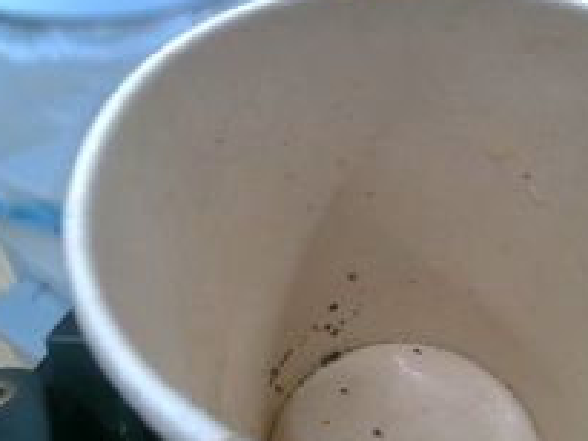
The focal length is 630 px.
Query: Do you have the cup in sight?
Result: yes
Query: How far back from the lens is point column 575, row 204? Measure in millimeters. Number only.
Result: 97
